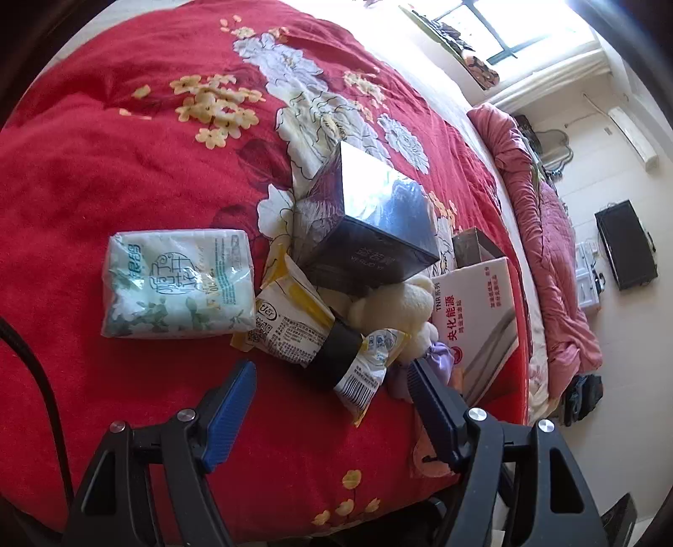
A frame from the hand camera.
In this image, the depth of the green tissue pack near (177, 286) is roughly 10 cm.
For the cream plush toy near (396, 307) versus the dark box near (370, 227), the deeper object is the cream plush toy.
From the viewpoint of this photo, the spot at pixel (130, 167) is 11 cm away.
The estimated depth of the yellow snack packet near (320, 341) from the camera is 14 cm.
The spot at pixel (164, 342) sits 11 cm from the camera.
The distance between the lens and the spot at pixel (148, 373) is 10 cm.
